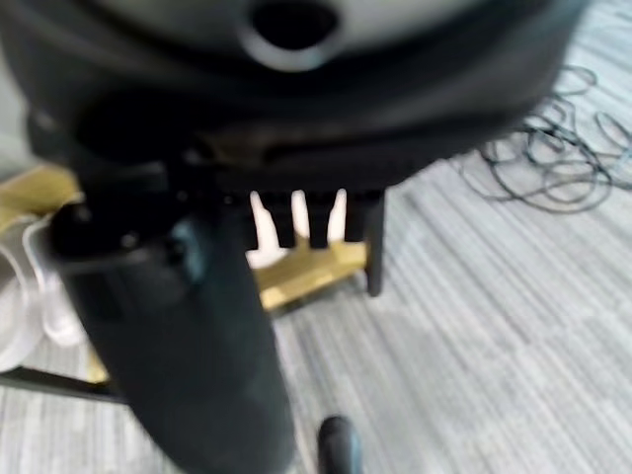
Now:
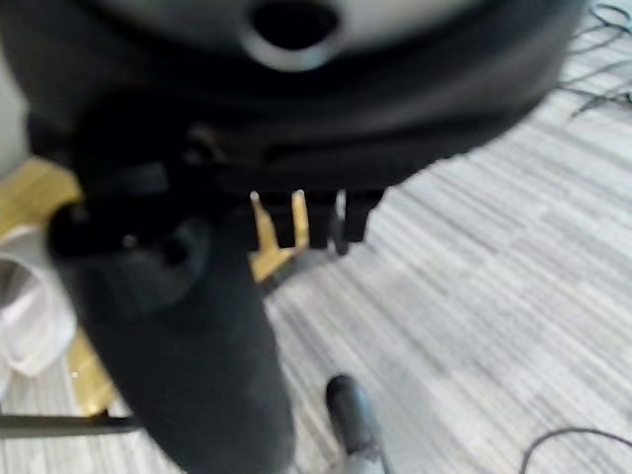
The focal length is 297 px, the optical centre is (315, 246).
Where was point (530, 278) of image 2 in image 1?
[555, 380]
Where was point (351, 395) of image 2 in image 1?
[344, 440]
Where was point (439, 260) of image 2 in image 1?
[468, 331]
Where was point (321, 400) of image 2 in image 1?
[314, 435]
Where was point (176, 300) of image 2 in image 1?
on the gripper
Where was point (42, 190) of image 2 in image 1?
hidden
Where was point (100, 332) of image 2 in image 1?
on the gripper
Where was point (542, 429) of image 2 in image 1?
out of view
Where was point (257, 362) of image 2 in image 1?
on the gripper
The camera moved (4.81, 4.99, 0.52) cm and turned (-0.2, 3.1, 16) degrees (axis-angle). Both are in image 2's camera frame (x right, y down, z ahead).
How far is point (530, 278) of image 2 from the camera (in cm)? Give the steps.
In image 1: (555, 380)
Lens distortion: small
With the camera's turn undone = (555, 380) rotated by (0.2, -3.1, -16) degrees = (555, 307)
Disparity in y = 307 - 278 = 29 px
Pixels from centre = 307 - 246 = 61 px
Depth = (focal length × move down - pixels from centre × move ahead) / disparity = (297 × 4.99 - 61 × 0.52) / 29 = (1482.03 - 31.72) / 29 = 1450.31 / 29 = 50.0 cm
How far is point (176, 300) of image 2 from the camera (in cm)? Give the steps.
In image 1: it moves with the camera, so can't triangulate
Depth ≈ 6.7 cm
